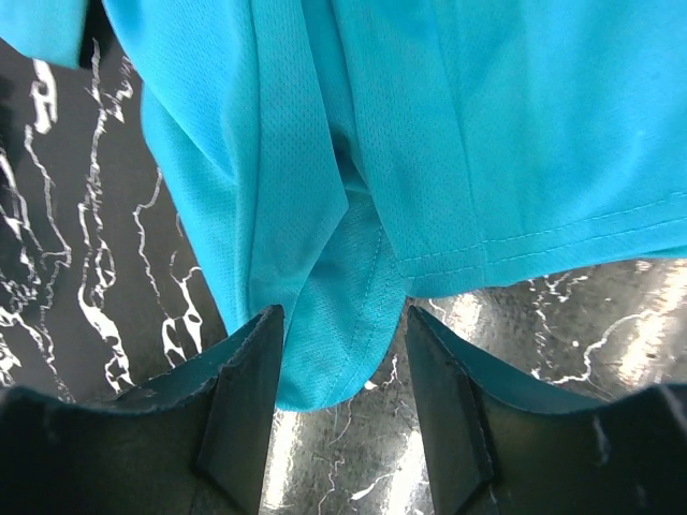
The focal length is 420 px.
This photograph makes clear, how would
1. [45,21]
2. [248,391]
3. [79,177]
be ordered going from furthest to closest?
[79,177]
[45,21]
[248,391]

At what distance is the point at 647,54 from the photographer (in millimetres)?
126

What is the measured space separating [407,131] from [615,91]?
2.63 inches

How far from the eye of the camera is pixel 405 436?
21.0 cm

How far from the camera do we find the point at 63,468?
4.1 cm

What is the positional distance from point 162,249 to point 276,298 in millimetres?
83

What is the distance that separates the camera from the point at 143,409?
0.198 ft

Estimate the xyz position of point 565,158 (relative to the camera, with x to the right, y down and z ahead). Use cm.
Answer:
(7.3, -3.5, 13.9)

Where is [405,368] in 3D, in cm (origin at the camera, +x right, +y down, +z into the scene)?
(2.7, 5.0, 19.6)

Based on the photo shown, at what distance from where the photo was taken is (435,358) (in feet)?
0.337

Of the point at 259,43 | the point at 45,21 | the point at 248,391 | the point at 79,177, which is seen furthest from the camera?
the point at 79,177

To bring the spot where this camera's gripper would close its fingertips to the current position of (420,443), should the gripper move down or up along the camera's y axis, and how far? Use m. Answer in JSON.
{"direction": "down", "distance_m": 0.071}

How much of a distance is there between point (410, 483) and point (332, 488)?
46 mm

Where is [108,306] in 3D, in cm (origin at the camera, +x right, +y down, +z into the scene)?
(-13.3, 2.5, 23.2)

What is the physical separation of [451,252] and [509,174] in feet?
0.107

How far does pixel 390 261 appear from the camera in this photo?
167 millimetres

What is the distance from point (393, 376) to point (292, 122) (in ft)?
0.413

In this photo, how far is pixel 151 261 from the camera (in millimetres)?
213

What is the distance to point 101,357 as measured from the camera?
9.76 inches

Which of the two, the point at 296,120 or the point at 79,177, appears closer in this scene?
the point at 296,120

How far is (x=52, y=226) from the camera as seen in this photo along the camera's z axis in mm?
223

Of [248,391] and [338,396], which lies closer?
[248,391]

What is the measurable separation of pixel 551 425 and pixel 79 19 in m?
0.213

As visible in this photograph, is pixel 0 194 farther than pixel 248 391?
Yes

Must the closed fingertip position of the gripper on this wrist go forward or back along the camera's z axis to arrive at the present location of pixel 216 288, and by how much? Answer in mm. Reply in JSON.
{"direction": "forward", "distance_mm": 23}

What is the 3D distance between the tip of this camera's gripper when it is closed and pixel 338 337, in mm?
29

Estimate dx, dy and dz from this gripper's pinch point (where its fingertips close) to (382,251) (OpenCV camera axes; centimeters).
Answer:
(1.5, -2.3, 1.6)
